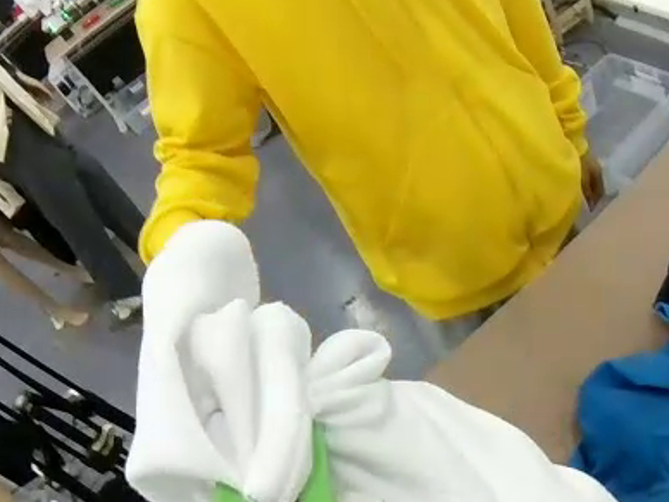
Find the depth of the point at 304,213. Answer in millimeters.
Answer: 2585 mm
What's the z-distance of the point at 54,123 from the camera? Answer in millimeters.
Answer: 2103 mm
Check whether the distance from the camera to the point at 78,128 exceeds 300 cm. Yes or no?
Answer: yes
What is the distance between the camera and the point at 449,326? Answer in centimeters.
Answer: 103.5 cm
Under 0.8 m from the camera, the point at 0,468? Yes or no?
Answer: no
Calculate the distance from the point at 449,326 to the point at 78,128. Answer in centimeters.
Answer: 439.3 cm
